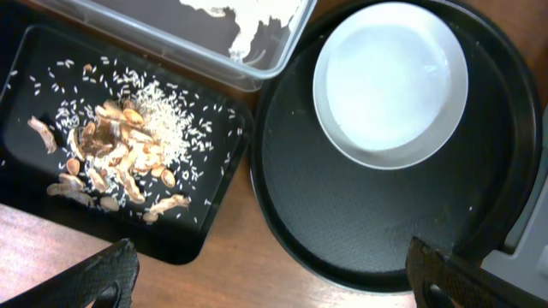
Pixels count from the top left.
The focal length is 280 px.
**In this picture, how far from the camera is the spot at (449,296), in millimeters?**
About 74 mm

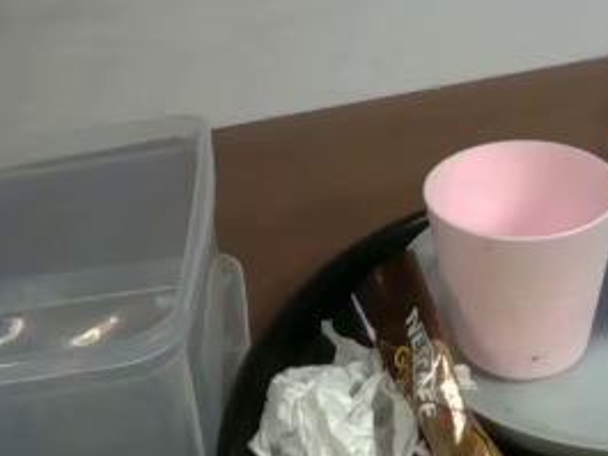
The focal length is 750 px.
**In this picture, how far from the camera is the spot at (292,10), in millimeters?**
About 585 mm

